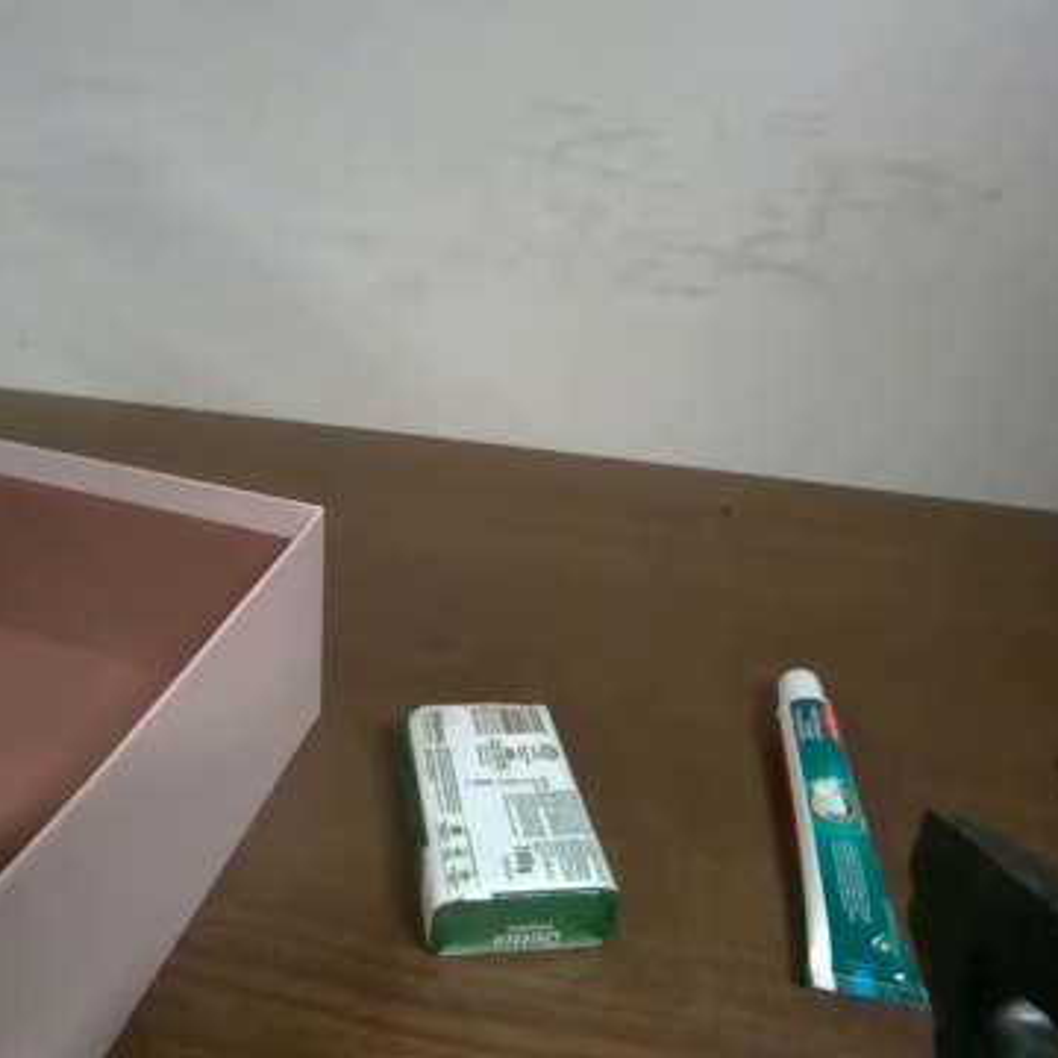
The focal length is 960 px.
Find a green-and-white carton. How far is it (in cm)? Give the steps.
Pixel: (515, 871)
Opposite edges: (423, 836), (586, 816)
Size in pixels = sqrt((586 - 423)^2 + (836 - 816)^2) = 164 px
Real size ≈ 5.2 cm
Depth = focal length * real size / size in pixels = 960 * 5.2 / 164 = 30.4 cm
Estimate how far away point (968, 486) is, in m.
0.603
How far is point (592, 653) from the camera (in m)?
0.430
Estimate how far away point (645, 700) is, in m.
0.402
